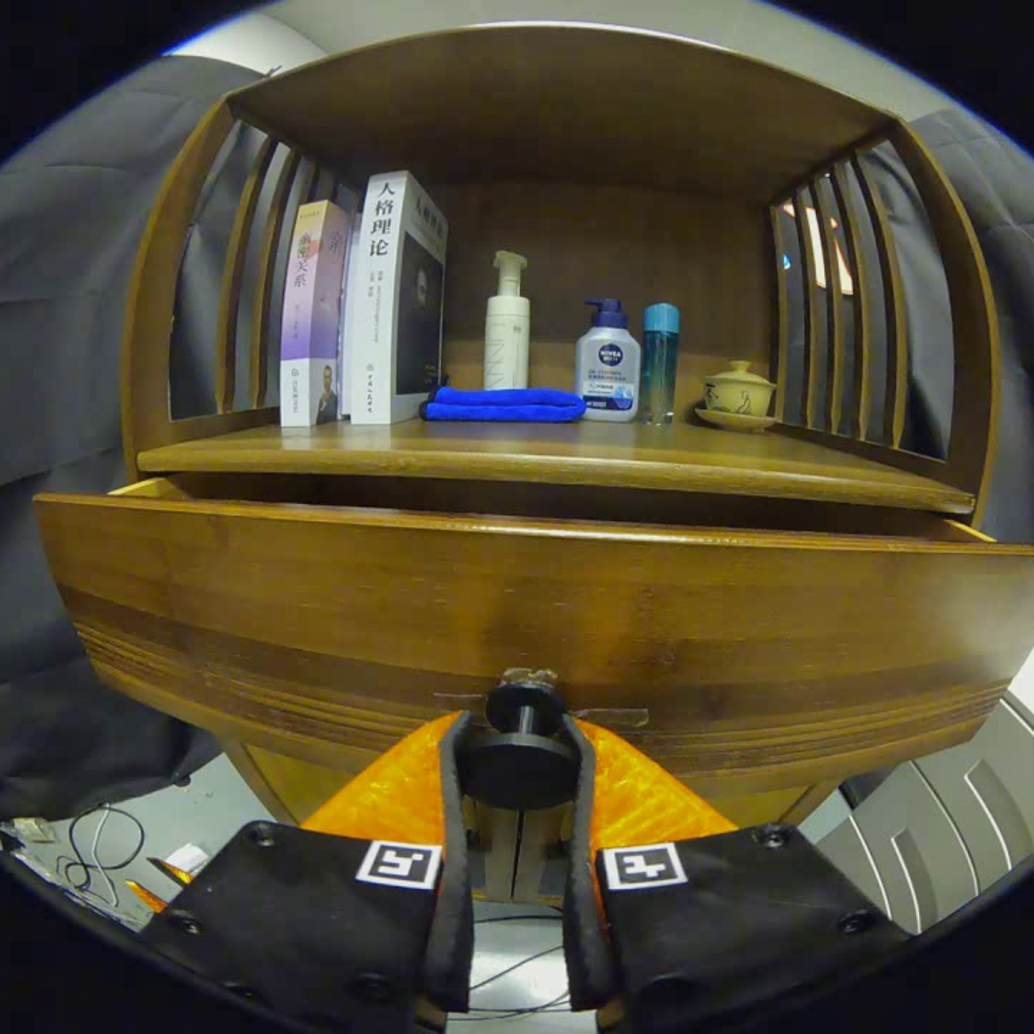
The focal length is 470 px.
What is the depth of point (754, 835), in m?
0.063
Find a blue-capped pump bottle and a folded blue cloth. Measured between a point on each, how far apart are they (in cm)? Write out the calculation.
Blue-capped pump bottle: at (609, 361), depth ≈ 39.6 cm
Folded blue cloth: at (504, 404), depth ≈ 37.3 cm
Offset across the image ≈ 11.0 cm
Depth offset = 39.6 - 37.3 = 2.3 cm
Straight-line distance = √(offset across the image² + depth offset²) = √(11.0² + 2.3²) = 11.2 cm
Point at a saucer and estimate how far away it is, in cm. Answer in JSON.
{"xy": [740, 420], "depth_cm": 41.6}
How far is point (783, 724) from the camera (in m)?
0.157
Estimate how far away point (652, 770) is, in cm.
10.3
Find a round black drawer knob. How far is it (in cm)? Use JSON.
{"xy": [519, 761], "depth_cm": 11.4}
